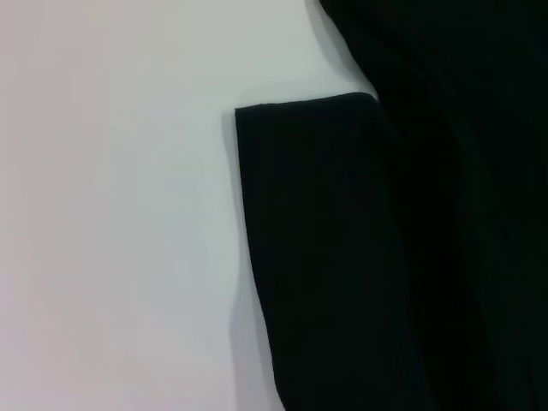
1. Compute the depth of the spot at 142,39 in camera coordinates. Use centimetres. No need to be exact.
24 centimetres
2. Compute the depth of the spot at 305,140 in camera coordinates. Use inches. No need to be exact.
9 inches
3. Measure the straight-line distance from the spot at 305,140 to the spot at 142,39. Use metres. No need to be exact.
0.09 metres
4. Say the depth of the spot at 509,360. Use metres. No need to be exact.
0.19 metres
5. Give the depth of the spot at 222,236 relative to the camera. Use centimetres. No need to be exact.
21 centimetres
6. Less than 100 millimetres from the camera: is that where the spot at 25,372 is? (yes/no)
No
